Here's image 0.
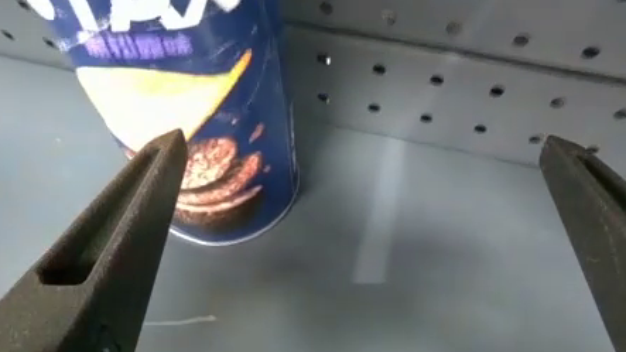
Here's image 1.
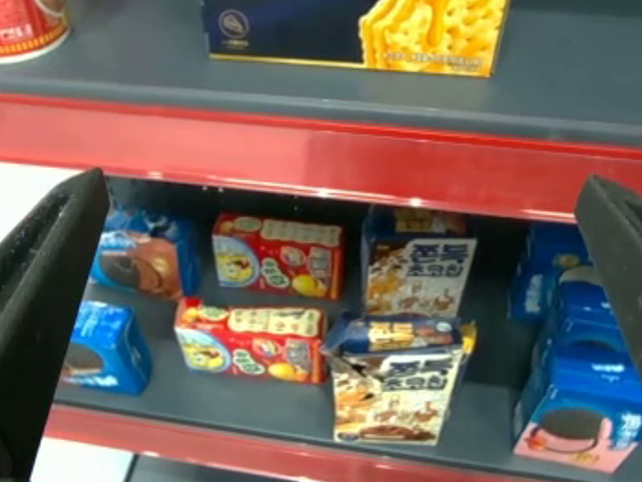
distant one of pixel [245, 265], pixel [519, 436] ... pixel [245, 265]
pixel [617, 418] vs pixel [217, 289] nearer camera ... pixel [617, 418]
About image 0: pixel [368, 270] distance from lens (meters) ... 0.185
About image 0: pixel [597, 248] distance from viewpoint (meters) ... 0.092
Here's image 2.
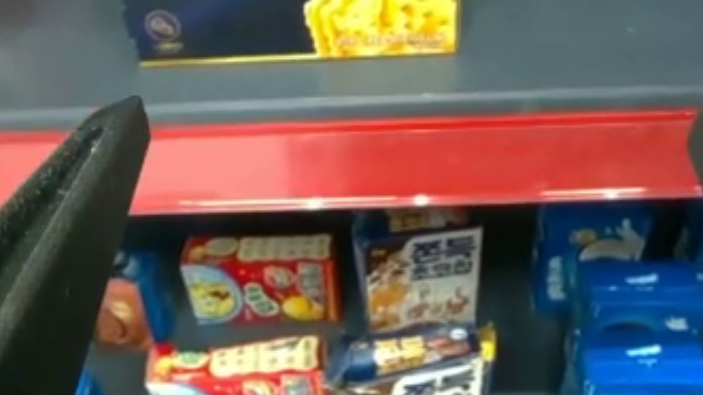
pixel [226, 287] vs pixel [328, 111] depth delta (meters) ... 0.399
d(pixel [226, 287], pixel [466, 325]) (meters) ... 0.280
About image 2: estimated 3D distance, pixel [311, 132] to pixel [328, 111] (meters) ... 0.014
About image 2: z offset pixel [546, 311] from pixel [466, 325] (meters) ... 0.170
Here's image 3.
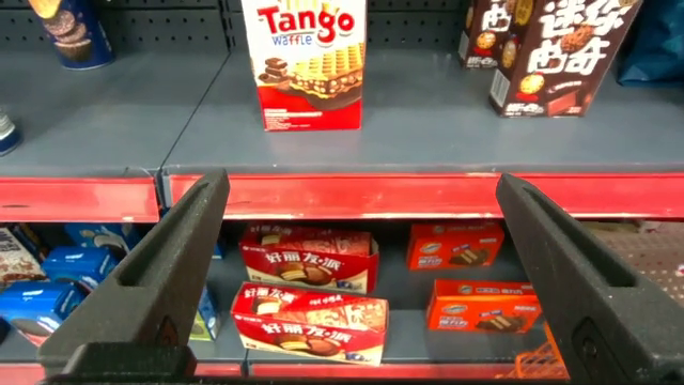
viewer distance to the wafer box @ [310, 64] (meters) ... 0.281
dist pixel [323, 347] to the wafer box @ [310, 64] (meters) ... 0.393
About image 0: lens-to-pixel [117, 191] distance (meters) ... 0.096
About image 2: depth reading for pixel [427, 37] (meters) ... 0.343
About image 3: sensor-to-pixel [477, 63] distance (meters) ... 0.418
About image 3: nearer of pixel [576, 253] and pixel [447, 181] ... pixel [576, 253]
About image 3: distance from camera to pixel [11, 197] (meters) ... 0.283
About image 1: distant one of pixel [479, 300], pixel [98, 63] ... pixel [479, 300]
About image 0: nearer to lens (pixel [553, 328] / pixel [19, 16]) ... pixel [553, 328]
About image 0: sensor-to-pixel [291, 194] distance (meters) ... 0.196
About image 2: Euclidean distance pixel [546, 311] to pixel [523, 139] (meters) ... 0.454
